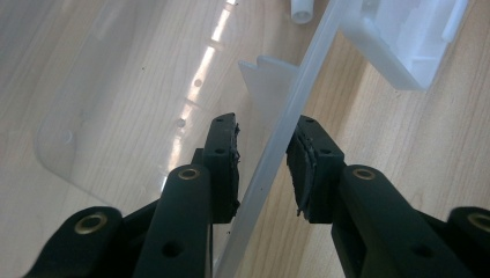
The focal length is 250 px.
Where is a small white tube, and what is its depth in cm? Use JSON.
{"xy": [299, 17], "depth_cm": 16.4}
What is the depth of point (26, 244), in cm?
17.8
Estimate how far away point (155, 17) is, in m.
0.192
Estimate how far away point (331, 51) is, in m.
0.167
